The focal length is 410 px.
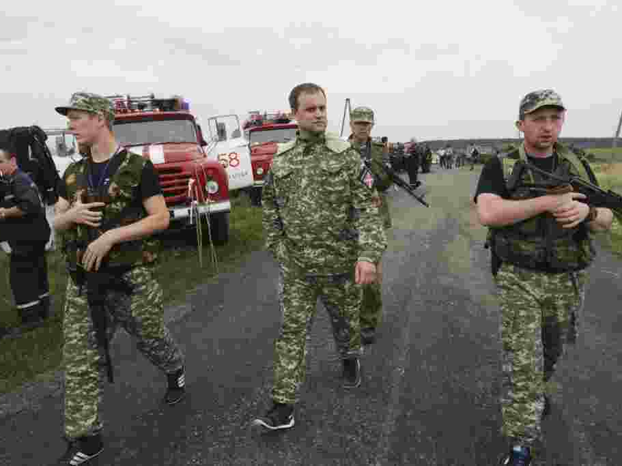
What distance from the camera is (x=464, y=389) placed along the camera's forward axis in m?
3.05

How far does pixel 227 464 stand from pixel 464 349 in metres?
2.28

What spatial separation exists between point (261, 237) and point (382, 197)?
5.12 metres

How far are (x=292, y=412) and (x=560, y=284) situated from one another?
1.77 metres

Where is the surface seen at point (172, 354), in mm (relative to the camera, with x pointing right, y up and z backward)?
(-966, -846, -2855)

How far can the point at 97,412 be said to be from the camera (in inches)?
93.7

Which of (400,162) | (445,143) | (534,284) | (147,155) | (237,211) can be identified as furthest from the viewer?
(445,143)

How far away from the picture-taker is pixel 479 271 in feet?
19.8

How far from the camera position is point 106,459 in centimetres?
243

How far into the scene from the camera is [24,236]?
4.34 m

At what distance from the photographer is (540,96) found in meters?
2.14

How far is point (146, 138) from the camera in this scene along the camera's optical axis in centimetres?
737

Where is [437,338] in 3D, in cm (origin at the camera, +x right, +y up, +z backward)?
(119, -99, -390)

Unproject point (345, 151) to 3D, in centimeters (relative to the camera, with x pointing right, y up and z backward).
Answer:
(21, 51, -258)

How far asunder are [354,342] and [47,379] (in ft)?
8.40

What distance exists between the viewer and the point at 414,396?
297cm

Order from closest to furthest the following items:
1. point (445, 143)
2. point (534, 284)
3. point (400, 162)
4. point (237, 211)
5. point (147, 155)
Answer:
point (534, 284) < point (147, 155) < point (237, 211) < point (400, 162) < point (445, 143)

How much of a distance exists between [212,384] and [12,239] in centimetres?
285

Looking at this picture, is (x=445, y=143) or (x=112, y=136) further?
(x=445, y=143)

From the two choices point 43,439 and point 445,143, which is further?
point 445,143

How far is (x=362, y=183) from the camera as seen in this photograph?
2.60 meters

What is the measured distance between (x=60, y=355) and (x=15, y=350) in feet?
1.70

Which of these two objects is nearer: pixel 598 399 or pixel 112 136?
pixel 112 136
